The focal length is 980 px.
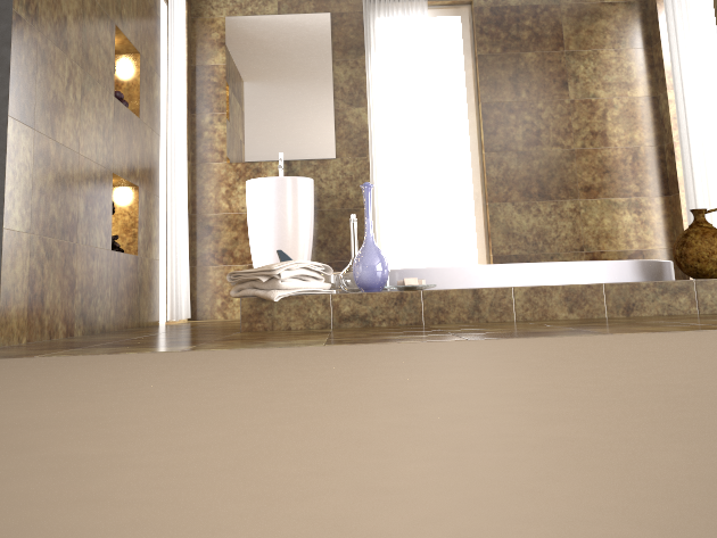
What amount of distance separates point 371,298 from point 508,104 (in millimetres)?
3638

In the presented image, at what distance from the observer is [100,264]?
14.2ft

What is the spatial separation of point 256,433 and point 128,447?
106 millimetres

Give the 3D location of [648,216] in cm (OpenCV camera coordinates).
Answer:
(201, -37, 695)

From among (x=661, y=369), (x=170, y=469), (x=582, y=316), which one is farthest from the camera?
(x=582, y=316)

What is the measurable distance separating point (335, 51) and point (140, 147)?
2244mm

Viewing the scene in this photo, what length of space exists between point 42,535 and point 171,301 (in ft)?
17.7

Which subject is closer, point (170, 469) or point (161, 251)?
point (170, 469)

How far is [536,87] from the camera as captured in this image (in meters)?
6.97

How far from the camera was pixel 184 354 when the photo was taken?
87.9 inches

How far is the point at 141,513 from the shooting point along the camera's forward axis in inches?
21.5

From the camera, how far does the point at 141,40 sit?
204 inches

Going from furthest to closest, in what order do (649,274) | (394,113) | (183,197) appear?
(394,113), (183,197), (649,274)

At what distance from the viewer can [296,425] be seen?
887 millimetres

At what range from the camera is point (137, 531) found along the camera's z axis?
0.50 m

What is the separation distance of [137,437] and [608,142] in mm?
6495

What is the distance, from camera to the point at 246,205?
692 cm

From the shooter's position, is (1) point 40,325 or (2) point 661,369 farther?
(1) point 40,325

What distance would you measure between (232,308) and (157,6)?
7.28 ft

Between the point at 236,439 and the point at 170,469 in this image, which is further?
the point at 236,439

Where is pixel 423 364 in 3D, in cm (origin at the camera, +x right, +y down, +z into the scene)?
(10, 14, 160)

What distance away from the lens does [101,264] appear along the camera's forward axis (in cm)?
435

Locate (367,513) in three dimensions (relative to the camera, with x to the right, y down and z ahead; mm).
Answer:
(4, 118, 525)
